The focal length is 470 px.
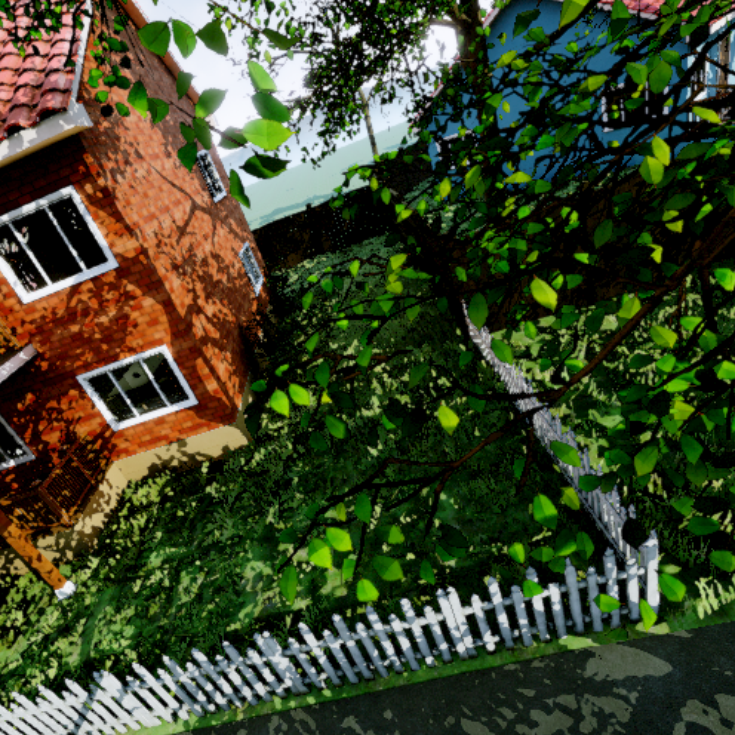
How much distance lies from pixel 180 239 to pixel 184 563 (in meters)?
6.69

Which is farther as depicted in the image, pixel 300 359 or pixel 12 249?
pixel 300 359

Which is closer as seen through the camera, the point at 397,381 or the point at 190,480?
the point at 190,480

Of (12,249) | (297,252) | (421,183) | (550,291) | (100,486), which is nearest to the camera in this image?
(550,291)

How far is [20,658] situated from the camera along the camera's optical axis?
672cm

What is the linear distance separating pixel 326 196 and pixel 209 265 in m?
34.5

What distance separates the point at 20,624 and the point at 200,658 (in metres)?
4.96

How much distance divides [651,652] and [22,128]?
1045cm

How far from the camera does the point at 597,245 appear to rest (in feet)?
8.39

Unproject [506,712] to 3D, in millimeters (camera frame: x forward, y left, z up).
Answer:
(4661, -1368, -3460)

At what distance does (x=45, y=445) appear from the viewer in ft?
31.5

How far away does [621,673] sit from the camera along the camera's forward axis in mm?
4732

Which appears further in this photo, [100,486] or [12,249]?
[100,486]

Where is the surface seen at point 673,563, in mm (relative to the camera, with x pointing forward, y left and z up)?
(5608, -3451, -2261)

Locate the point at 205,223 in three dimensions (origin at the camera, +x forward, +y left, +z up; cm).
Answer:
(1238, 431, 375)

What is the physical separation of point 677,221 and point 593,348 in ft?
24.8

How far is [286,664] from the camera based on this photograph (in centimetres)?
503

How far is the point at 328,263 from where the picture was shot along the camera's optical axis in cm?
2171

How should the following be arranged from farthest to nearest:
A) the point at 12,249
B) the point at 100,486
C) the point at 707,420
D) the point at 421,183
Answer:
1. the point at 421,183
2. the point at 100,486
3. the point at 12,249
4. the point at 707,420

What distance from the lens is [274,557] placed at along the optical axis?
7.19 metres

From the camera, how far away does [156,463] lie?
10068mm

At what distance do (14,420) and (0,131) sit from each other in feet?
18.4

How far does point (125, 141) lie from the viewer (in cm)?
899
